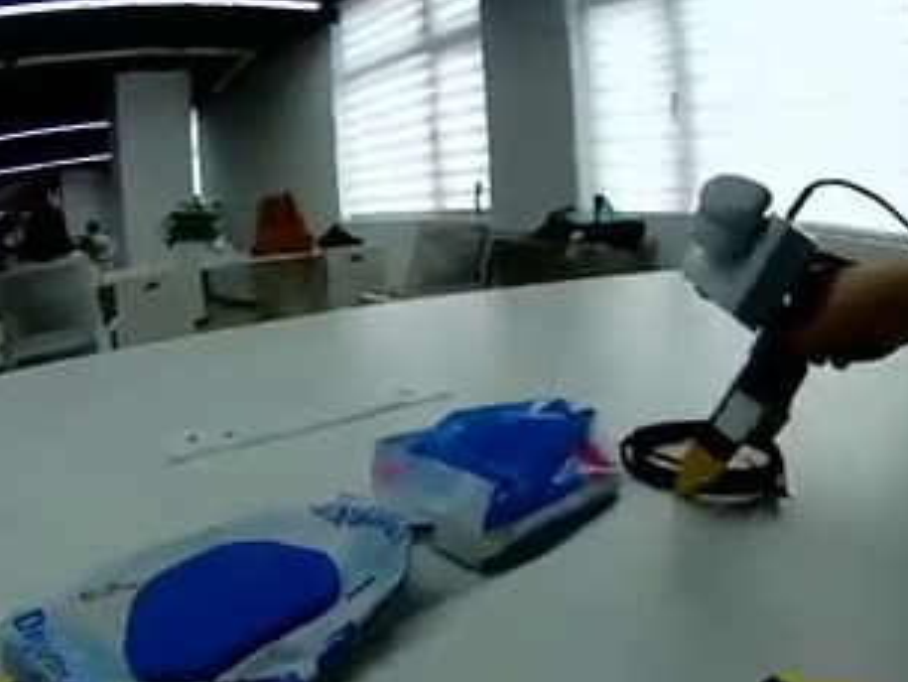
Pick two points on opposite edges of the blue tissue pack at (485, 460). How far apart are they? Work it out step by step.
Actual span ≈ 9.1 cm
Opposite edges: (464, 408), (522, 548)
Span in pixels = sqrt((522 - 464)^2 + (548 - 408)^2) = 152 px
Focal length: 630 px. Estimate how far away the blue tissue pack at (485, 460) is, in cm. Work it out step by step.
Depth = focal length * actual span / span in pixels = 630 * 9.1 / 152 = 37.7 cm
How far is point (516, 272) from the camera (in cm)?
301.6
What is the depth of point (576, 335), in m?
0.936
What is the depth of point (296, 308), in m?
3.614
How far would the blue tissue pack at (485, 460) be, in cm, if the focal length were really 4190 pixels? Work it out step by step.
Depth = focal length * actual span / span in pixels = 4190 * 9.1 / 152 = 250.8 cm
